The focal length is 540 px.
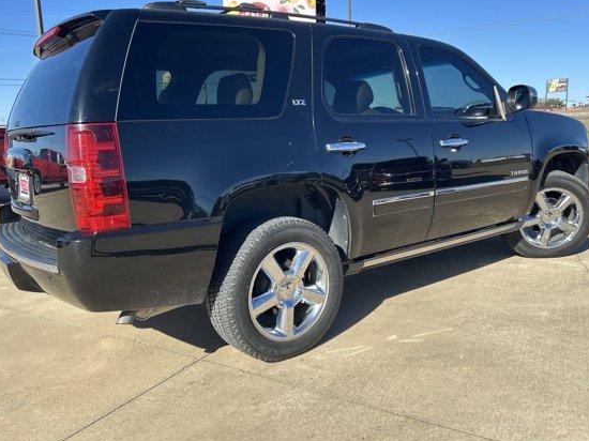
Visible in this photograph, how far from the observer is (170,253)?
2.60m

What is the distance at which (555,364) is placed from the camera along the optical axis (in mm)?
2840

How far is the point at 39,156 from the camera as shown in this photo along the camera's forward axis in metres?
2.72

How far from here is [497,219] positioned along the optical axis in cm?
430

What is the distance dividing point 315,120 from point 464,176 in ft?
4.42

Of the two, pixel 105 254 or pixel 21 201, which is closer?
pixel 105 254

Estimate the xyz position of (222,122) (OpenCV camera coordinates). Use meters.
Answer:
(-0.37, -0.50, 2.73)

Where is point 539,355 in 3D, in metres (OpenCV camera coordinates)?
(1.36, 0.75, 2.95)

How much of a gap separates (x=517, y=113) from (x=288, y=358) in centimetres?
280

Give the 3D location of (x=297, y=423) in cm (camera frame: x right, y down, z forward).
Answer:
(1, 93, 246)

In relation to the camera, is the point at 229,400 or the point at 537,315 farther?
the point at 537,315

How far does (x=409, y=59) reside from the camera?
374 centimetres

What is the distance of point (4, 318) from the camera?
4.00 m

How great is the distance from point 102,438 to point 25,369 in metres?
1.02

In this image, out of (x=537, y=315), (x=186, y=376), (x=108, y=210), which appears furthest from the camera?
(x=537, y=315)

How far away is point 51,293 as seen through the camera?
2.76 meters

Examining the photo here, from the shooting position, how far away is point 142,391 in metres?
2.83

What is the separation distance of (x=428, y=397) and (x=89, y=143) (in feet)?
6.51

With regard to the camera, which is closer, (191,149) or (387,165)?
(191,149)

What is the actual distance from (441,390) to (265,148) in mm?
1532

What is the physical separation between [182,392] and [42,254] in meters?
1.00

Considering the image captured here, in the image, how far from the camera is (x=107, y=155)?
242cm

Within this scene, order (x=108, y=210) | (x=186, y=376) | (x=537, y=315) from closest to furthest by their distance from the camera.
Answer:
(x=108, y=210), (x=186, y=376), (x=537, y=315)
